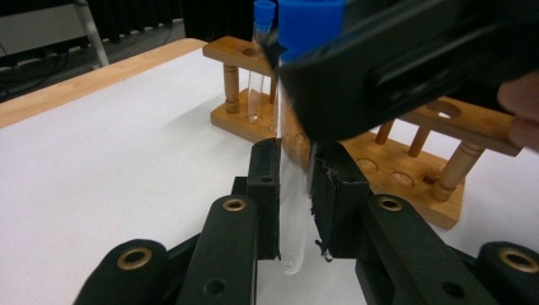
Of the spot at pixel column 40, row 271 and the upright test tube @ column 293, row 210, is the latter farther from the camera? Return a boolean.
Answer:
False
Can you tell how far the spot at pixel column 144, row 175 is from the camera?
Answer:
24.0 centimeters
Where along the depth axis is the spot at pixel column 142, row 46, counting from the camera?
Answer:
190.2 centimeters
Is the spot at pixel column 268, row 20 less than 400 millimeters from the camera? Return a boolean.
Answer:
True
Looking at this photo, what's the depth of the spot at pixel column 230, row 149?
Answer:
27.1 centimeters
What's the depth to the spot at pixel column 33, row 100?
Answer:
35.2 centimeters
